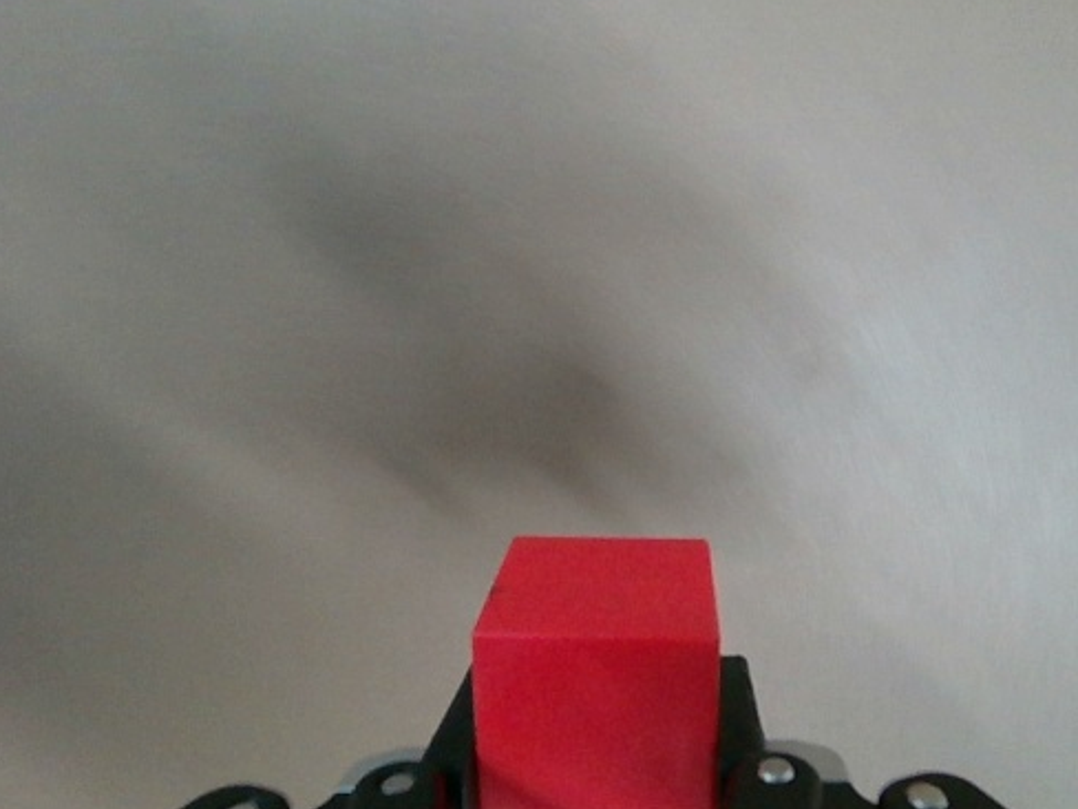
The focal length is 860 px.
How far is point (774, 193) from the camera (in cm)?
22.6
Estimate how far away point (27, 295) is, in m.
0.241
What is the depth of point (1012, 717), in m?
0.246
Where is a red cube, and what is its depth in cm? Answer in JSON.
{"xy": [597, 644], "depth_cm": 12.1}
